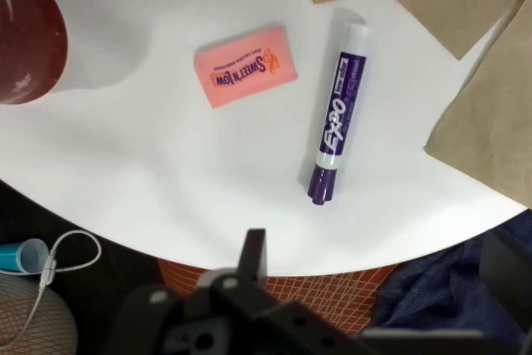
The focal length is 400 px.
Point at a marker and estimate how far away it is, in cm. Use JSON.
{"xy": [356, 31], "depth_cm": 24.8}
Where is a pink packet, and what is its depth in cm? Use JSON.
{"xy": [247, 66], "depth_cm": 25.9}
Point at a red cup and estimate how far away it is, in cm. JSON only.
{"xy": [4, 33], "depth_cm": 19.8}
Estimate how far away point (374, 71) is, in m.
0.264
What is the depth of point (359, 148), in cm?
28.6
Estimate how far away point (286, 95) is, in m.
0.269
